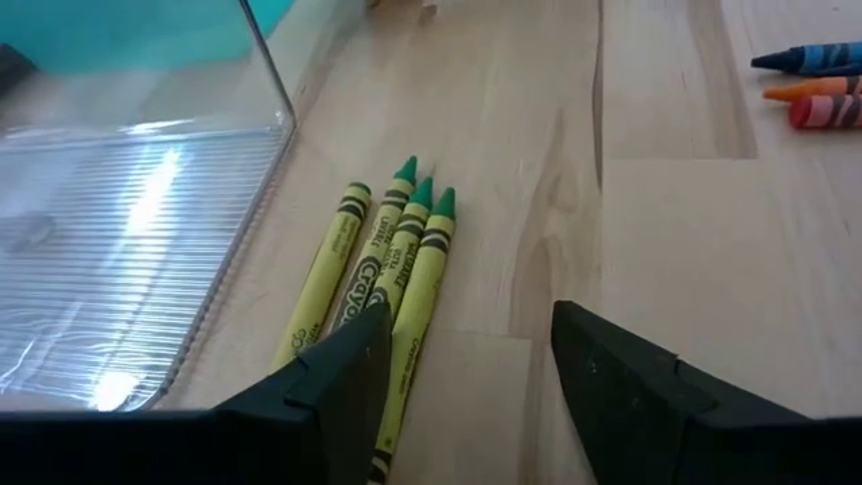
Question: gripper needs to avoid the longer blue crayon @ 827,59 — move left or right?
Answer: Left

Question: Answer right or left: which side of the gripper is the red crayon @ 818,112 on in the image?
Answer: Right

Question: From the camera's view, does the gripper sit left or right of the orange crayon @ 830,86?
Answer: Left

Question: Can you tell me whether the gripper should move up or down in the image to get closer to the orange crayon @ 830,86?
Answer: Up

